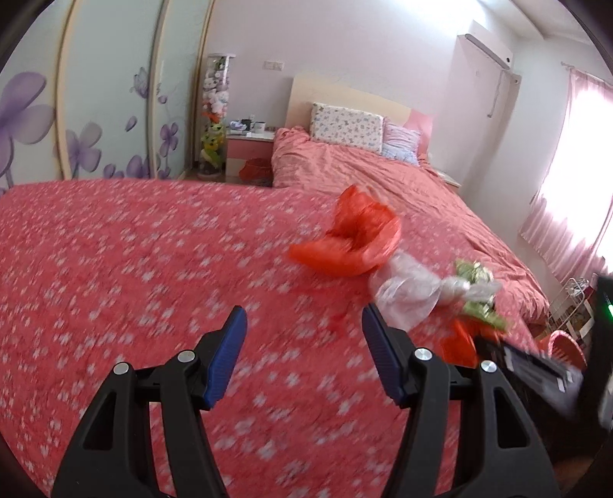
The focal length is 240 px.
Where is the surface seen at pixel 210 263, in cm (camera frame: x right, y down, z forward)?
(-9.6, 1.4, 22.5)

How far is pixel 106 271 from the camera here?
7.02 inches

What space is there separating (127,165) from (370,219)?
4.608 ft

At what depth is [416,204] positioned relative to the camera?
4.096ft

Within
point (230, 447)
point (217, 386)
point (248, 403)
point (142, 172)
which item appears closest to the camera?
point (217, 386)

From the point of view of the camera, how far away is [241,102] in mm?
1840

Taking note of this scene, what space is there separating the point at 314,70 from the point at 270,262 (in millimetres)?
2211

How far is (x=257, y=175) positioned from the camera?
184.2 centimetres

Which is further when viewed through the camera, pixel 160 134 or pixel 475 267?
pixel 160 134

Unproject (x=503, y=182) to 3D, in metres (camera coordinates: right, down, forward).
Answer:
(2.421, -0.813, 2.073)

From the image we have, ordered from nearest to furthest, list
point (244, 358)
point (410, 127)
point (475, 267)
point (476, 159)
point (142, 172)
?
point (244, 358), point (475, 267), point (142, 172), point (410, 127), point (476, 159)

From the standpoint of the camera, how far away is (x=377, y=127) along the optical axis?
1895 mm

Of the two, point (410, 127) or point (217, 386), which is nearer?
point (217, 386)

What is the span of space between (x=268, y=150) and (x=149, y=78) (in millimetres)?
1119

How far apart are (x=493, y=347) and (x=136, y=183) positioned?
539 millimetres

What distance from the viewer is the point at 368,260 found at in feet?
0.664

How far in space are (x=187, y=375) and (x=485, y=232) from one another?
1.679 meters

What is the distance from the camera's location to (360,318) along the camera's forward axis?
211 mm

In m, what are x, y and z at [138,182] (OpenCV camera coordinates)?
(-0.292, -0.117, 0.327)

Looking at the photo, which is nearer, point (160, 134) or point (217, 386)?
point (217, 386)

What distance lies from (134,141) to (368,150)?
71.42 inches

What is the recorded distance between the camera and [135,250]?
211 mm

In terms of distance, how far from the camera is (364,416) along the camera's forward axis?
0.447 feet
